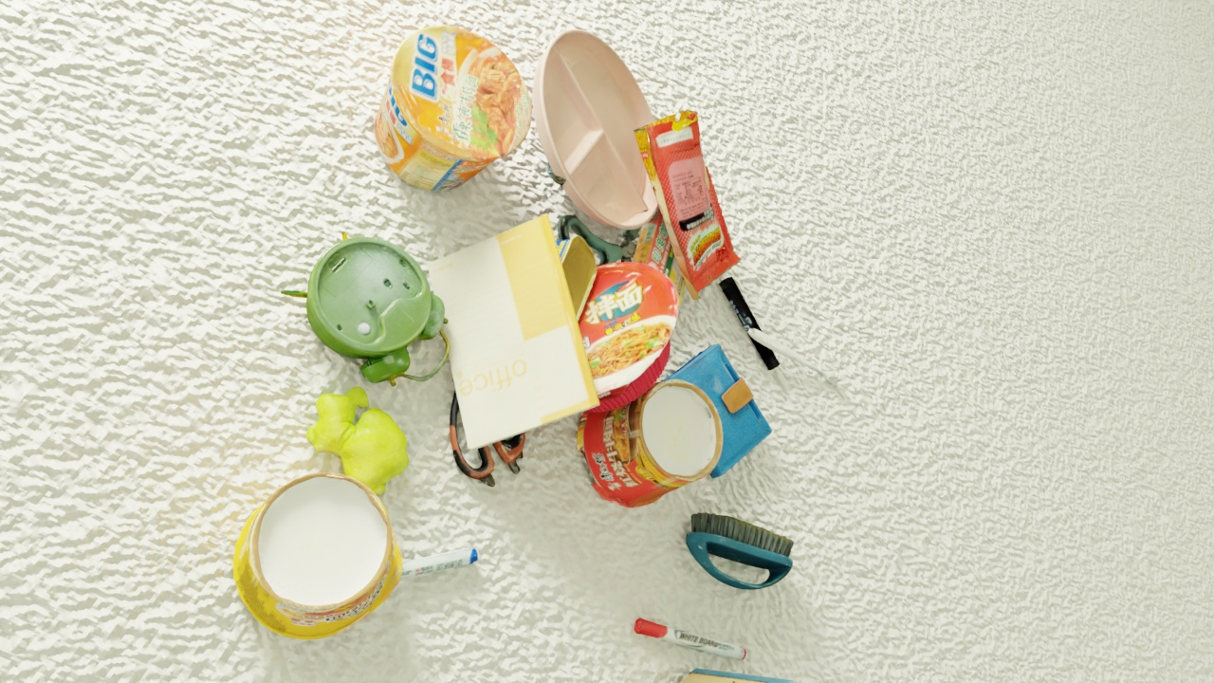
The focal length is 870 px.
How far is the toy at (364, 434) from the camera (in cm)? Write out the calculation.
Edges: (317, 399), (401, 473)
Real span across the view ≈ 10.5 cm
Span in pixels = √((401 - 317)² + (473 - 399)²) = 112 px
Distance from the camera = focal length × real span / span in pixels = 870 × 10.5 / 112 = 81.6 cm
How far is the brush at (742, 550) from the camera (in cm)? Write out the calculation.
Edges: (686, 535), (788, 572)
Real span across the view ≈ 12.4 cm
Span in pixels = √((788 - 686)² + (572 - 535)²) = 109 px
Distance from the camera = focal length × real span / span in pixels = 870 × 12.4 / 109 = 99.0 cm
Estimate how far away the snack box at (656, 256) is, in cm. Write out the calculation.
Edges: (653, 217), (680, 296)
Real span across the view ≈ 10.3 cm
Span in pixels = √((680 - 653)² + (296 - 217)²) = 83 px
Distance from the camera = focal length × real span / span in pixels = 870 × 10.3 / 83 = 108.0 cm
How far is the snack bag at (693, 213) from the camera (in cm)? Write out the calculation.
Edges: (664, 117), (713, 281)
Real span across the view ≈ 20.5 cm
Span in pixels = √((713 - 664)² + (281 - 117)²) = 171 px
Distance from the camera = focal length × real span / span in pixels = 870 × 20.5 / 171 = 104.3 cm
